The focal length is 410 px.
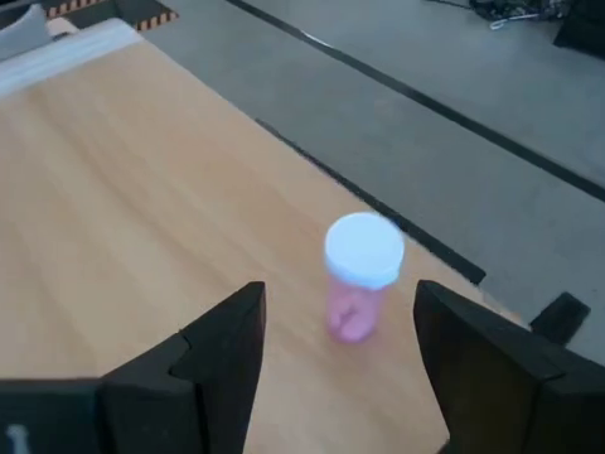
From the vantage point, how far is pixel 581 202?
1.506 metres

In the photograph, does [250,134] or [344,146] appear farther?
[344,146]

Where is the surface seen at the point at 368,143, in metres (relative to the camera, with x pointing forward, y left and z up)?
(1.708, -0.278, 0.352)

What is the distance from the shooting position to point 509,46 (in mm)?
2183

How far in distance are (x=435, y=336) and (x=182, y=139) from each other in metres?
0.228

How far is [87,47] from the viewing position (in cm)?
34.4

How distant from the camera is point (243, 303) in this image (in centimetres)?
8.9

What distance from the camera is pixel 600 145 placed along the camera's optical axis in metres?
1.698

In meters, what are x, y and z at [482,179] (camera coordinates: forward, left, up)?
(1.580, -0.701, 0.184)

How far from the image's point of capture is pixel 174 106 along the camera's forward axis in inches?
11.59

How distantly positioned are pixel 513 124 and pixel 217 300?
1926mm

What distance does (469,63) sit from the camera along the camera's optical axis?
2078 millimetres

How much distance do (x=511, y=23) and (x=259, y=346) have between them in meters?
2.826

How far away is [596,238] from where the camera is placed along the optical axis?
1.404 m

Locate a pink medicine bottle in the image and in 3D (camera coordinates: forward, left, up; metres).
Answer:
(359, 286), at (0.138, -0.019, -0.020)

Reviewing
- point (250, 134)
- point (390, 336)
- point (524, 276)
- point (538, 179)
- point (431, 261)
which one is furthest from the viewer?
point (538, 179)

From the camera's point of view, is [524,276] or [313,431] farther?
[524,276]

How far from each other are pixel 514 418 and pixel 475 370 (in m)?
0.012
